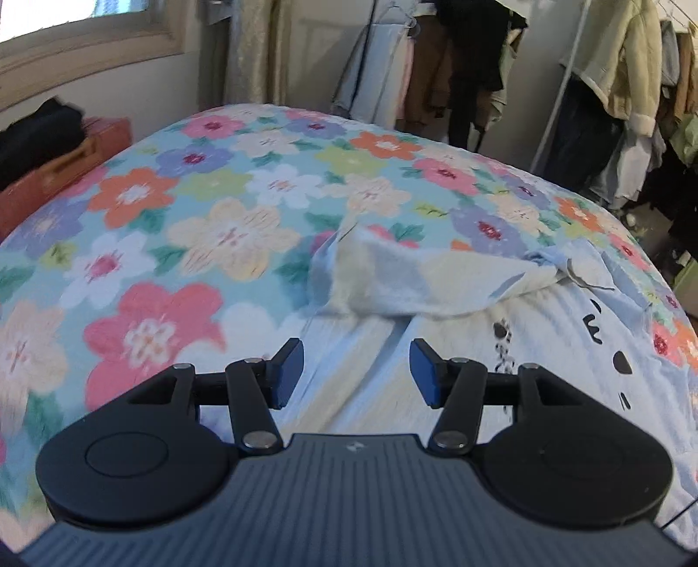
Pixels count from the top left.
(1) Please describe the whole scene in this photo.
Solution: A bed with brightly colored floral bedding fills much of the view, and a pale garment with dark markings lies on it. Clothes hang in the background on the right, and part of a window shows at the upper left. Two black gripper fingers with blue tips reach in from the bottom edge.
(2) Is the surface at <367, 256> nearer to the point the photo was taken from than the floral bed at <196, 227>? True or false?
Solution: True.
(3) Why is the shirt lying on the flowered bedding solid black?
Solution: The shirt isn't black; it is a pale, whitish color with dark markings on it.
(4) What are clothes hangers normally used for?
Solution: They are used to hang clothes up so they stay neat and don't get wrinkled.
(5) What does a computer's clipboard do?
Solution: It temporarily holds something you have copied or cut so you can paste it elsewhere.
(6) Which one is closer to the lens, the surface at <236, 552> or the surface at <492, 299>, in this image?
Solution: surface at <236, 552>
